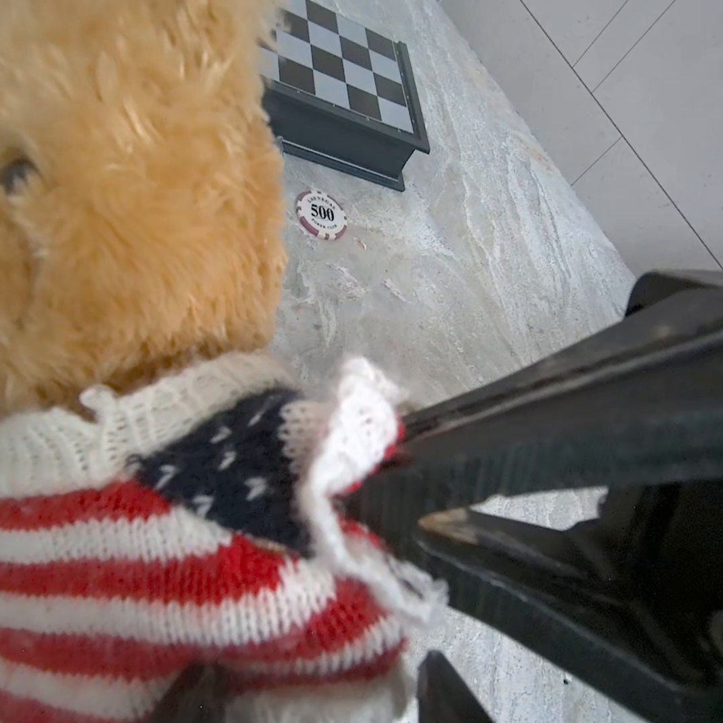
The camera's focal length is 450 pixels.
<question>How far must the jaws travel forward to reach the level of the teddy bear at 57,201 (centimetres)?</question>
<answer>4 centimetres</answer>
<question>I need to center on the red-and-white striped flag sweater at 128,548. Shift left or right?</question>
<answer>left</answer>
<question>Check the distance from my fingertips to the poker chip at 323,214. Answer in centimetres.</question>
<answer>31 centimetres</answer>
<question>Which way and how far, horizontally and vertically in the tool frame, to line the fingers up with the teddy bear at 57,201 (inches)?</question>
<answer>left by 2 inches, up by 3 inches</answer>
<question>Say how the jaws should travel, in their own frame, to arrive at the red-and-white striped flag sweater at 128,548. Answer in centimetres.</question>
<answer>left by 4 centimetres, up by 3 centimetres, forward by 1 centimetre</answer>
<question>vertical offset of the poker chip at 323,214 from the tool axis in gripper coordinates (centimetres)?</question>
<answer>up by 7 centimetres</answer>
